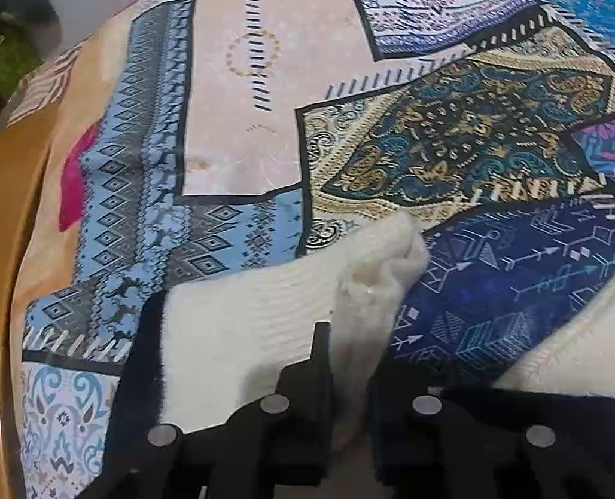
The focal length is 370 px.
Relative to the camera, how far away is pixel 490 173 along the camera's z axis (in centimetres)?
16.3

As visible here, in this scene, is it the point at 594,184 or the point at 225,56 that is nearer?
the point at 594,184

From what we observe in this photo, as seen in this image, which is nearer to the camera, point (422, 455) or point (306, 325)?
point (422, 455)

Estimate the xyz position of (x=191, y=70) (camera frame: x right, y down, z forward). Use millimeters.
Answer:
(-113, -166, 305)

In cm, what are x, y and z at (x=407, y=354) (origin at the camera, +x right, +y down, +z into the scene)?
(3.3, 3.5, 11.5)

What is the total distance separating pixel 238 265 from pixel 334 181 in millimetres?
84

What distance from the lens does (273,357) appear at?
128 mm

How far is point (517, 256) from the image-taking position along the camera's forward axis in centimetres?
11.5

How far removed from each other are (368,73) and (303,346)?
24.2 centimetres

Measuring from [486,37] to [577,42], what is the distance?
8.2 cm

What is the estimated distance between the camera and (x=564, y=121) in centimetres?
16.8

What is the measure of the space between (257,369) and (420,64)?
0.878 ft

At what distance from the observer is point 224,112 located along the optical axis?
285mm

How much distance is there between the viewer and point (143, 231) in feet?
0.80

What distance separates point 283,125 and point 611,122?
0.24m

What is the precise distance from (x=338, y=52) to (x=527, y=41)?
163 millimetres

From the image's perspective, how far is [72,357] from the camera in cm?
16.7

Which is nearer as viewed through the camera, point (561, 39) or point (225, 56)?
point (561, 39)

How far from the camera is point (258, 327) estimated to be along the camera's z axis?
137 mm

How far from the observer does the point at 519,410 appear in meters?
0.08

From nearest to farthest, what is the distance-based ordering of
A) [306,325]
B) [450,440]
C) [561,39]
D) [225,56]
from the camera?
[450,440]
[306,325]
[561,39]
[225,56]

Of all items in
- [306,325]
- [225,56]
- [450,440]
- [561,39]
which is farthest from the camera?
[225,56]

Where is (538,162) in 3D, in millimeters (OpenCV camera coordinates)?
(116, -44, 157)
